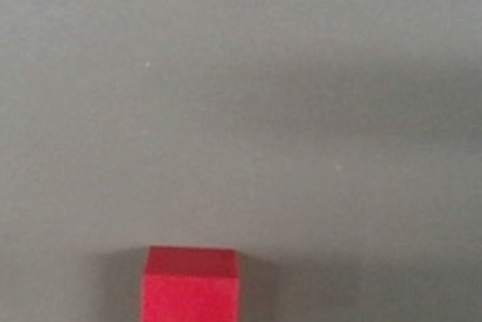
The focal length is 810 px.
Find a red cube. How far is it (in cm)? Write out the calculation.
Pixel: (190, 285)
Endpoints: (142, 306), (237, 306)
Size in pixels = 237 - 142 = 95 px
Actual size ≈ 3.3 cm
Distance = focal length × actual size / size in pixels = 810 × 3.3 / 95 = 28.1 cm
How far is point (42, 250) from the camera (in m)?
0.317
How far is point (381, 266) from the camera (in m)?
0.313
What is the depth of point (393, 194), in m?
0.308
